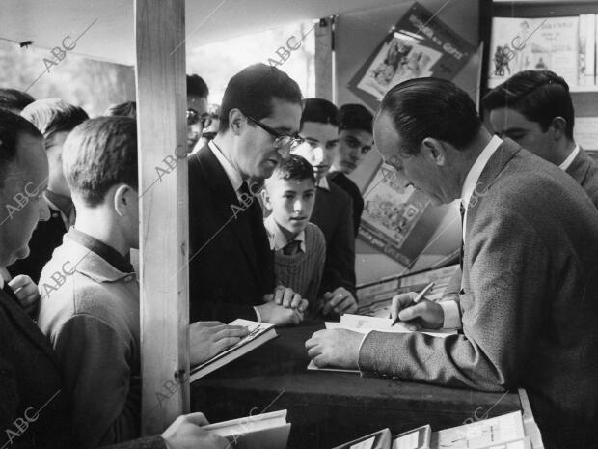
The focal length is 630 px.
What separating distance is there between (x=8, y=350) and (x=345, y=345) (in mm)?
732

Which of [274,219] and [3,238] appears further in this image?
[274,219]

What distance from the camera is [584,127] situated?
3805 millimetres

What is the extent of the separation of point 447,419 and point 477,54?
3.12 metres

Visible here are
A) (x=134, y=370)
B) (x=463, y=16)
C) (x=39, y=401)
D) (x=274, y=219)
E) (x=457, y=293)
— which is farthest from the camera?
(x=463, y=16)

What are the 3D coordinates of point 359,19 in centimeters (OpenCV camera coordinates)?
(39, -134, 415)

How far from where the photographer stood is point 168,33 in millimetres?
1224

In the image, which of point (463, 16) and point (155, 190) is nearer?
point (155, 190)

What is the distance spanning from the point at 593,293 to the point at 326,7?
2.87 m

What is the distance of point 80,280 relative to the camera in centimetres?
138

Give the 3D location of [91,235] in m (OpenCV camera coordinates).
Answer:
(-0.48, 0.02, 1.46)

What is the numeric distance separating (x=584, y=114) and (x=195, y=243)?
2836mm

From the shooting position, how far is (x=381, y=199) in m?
4.32

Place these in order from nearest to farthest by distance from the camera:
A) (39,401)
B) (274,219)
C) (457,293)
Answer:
1. (39,401)
2. (457,293)
3. (274,219)

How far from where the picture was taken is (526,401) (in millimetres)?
1348

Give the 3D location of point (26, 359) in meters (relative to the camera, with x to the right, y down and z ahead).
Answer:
(-0.51, 0.25, 1.18)

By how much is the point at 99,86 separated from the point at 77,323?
273cm

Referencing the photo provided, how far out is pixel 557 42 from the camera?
12.2 ft

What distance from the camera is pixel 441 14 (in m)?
4.04

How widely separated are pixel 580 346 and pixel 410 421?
42 cm

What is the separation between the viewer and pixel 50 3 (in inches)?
97.9

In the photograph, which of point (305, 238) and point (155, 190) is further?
point (305, 238)

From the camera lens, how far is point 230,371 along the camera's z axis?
1512 millimetres
